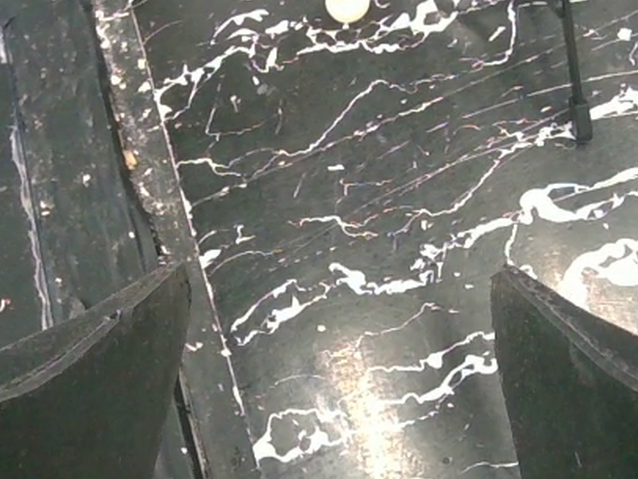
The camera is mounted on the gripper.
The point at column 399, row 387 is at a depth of 30.3 centimetres.
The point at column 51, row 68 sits 41.7 centimetres from the camera.
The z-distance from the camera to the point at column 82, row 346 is 9.5 centimetres.
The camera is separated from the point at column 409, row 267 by 31.4 centimetres.
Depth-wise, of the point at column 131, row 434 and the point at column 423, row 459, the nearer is the point at column 131, row 434.
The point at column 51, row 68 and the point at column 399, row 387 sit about 31.2 centimetres from each other.
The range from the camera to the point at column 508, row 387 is 13.4 centimetres.
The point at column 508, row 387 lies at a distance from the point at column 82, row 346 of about 8.7 centimetres.
